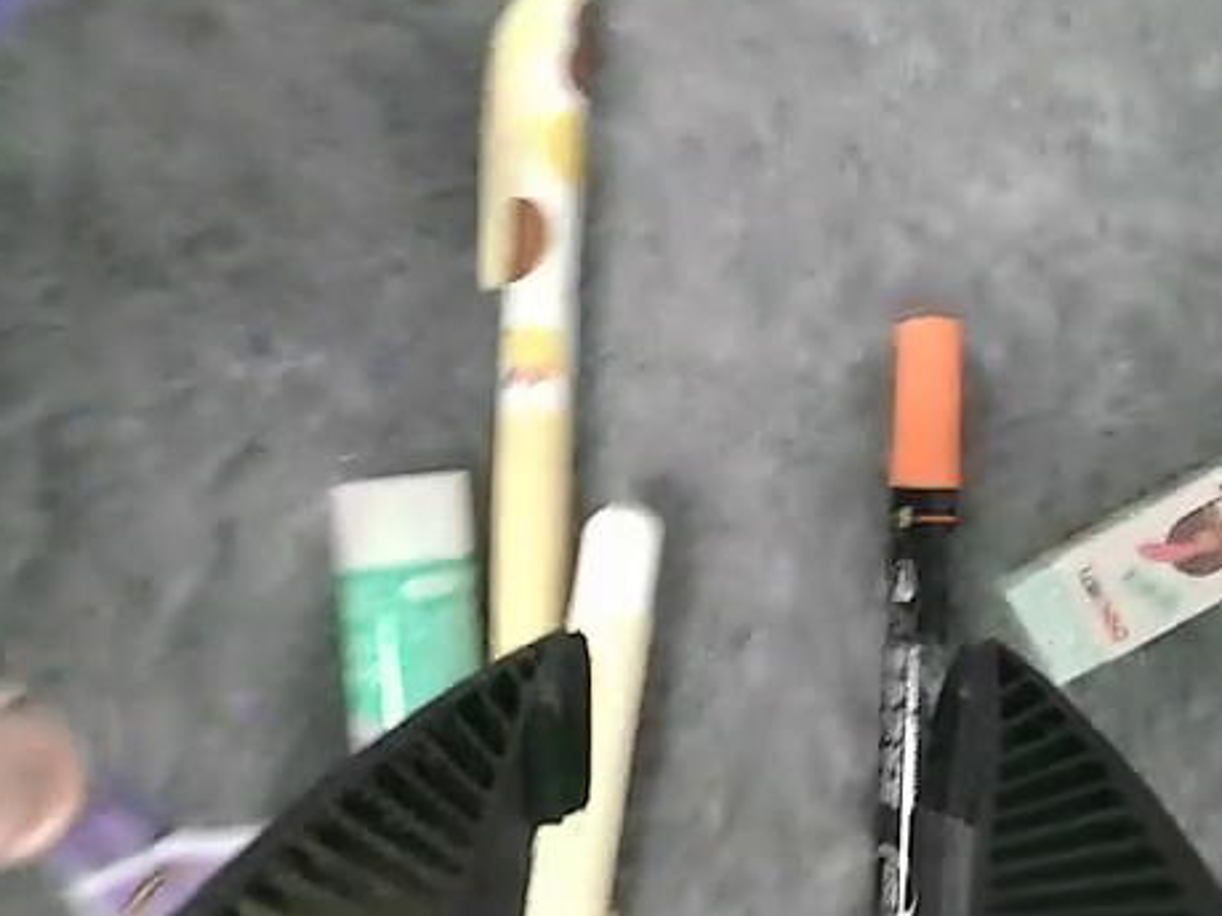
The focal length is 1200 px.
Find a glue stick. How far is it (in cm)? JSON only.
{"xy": [406, 608], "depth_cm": 18.3}
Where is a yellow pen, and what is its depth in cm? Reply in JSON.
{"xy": [528, 235], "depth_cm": 18.8}
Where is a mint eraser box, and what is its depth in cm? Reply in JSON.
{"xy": [1212, 533], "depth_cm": 17.3}
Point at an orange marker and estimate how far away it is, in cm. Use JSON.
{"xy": [911, 608], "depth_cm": 18.4}
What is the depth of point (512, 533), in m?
0.188
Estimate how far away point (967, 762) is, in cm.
10.7
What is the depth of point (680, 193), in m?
0.196
